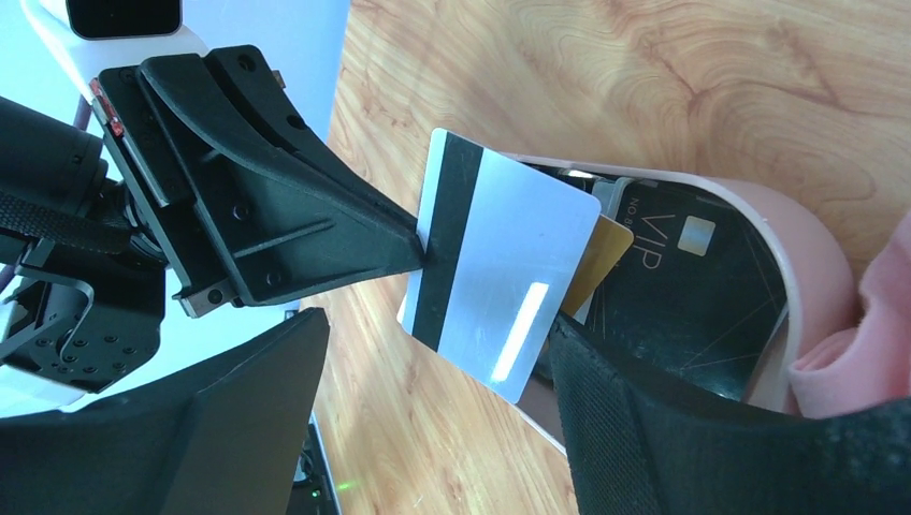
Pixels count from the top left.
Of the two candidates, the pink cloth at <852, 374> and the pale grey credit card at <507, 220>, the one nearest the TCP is the pale grey credit card.
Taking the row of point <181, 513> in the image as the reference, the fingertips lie above it.
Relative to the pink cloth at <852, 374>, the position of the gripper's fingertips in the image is higher.
